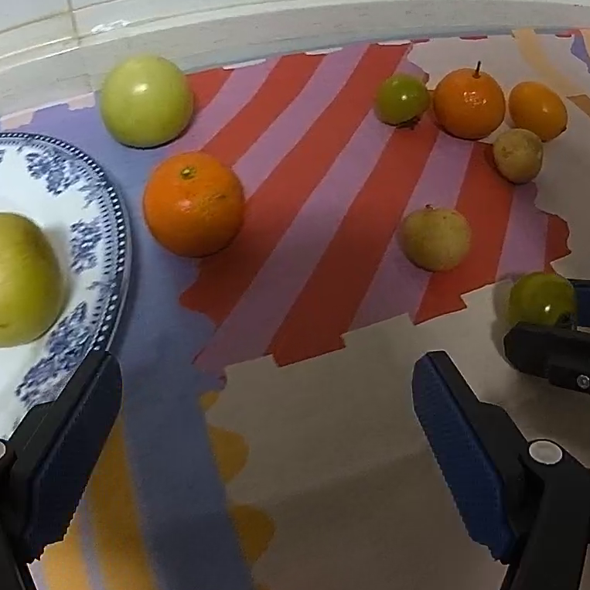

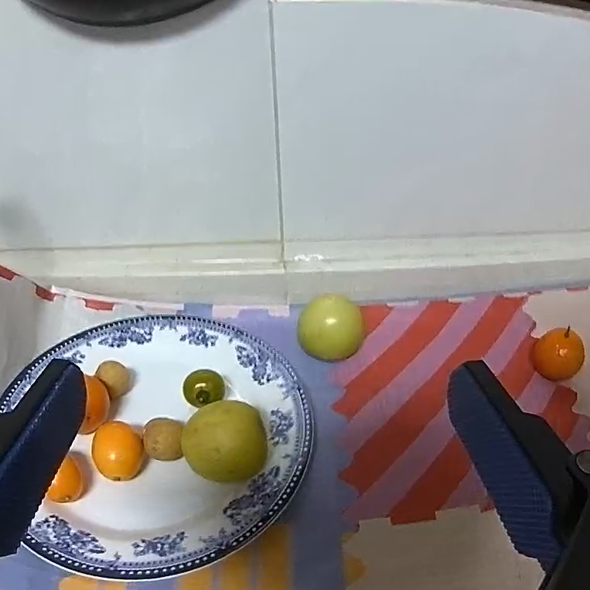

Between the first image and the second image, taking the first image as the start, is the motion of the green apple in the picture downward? yes
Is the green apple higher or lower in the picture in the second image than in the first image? lower
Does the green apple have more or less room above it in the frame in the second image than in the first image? more
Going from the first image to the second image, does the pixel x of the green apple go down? no
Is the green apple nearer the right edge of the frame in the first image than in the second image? no
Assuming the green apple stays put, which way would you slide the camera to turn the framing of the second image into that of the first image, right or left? right
